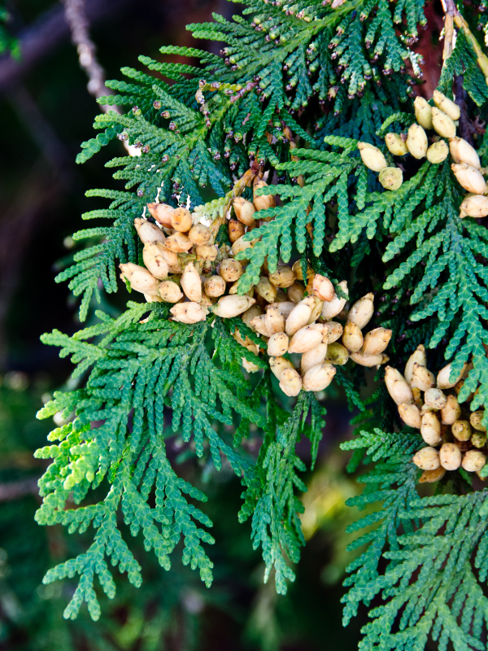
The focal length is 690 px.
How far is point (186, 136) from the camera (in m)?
0.175
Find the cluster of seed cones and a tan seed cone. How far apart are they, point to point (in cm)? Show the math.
Cluster of seed cones: at (263, 304), depth: about 17.0 cm
Tan seed cone: at (233, 306), depth: about 16.0 cm
Difference in the image plane: about 0.8 cm
Depth difference = 17.0 - 16.0 = 1.0 cm
Distance = sqrt(difference in the image plane^2 + depth difference^2) = sqrt(0.8^2 + 1.0^2) = 1.3 cm
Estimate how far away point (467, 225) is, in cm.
16.5
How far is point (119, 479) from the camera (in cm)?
16.6
